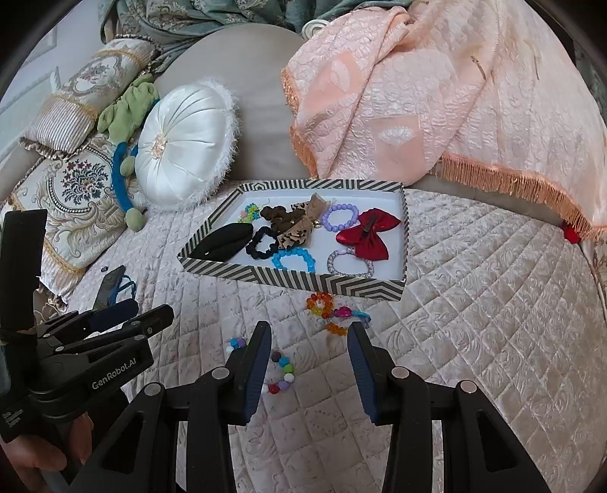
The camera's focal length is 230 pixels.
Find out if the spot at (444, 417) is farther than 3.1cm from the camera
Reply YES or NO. YES
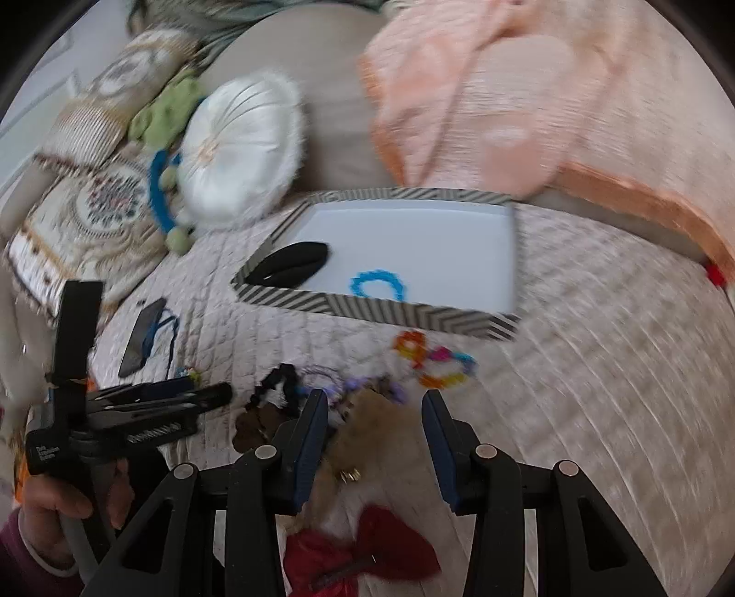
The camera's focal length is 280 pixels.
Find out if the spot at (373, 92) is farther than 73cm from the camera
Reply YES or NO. NO
